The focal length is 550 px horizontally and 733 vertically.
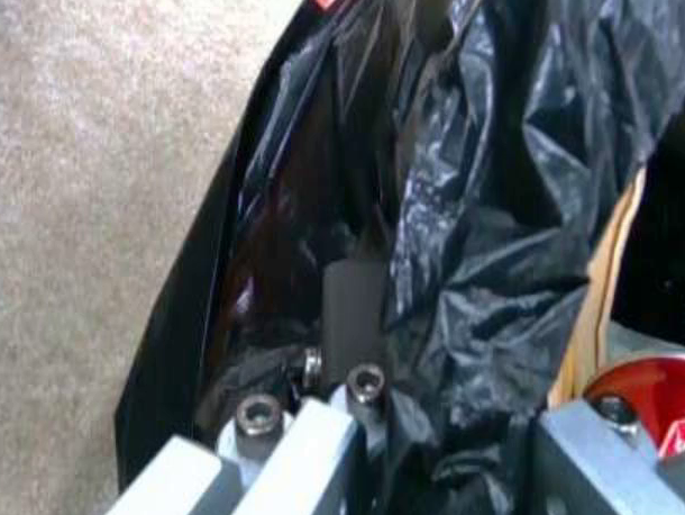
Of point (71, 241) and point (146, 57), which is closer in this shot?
point (71, 241)

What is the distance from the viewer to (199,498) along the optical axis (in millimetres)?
80

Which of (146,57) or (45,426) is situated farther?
(146,57)

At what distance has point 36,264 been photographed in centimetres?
35.4

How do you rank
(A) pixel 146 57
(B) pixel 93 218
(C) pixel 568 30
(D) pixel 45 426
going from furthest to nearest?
(A) pixel 146 57
(B) pixel 93 218
(D) pixel 45 426
(C) pixel 568 30

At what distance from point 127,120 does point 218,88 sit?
8.1 centimetres

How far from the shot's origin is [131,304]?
1.230 feet

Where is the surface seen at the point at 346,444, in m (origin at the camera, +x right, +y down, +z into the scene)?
(0.001, 0.022, 0.088)

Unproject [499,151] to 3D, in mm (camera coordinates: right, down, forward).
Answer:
(25, -13, 89)

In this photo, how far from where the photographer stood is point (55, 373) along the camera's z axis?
1.120ft

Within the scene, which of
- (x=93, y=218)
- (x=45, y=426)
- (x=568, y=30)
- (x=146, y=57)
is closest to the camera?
(x=568, y=30)

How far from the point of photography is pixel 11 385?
32.9 centimetres

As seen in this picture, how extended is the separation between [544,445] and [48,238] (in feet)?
1.170

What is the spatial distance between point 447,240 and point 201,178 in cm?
36.4

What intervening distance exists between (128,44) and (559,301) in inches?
16.62

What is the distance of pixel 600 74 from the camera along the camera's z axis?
84 mm

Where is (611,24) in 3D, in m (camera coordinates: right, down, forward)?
(0.041, -0.027, 0.083)

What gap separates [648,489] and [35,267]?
0.367 m

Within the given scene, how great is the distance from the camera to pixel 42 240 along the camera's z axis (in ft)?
1.183

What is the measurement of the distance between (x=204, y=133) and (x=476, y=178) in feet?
1.250

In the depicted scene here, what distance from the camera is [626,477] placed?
81 mm

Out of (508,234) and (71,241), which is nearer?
(508,234)

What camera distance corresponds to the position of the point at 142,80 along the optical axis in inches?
16.91
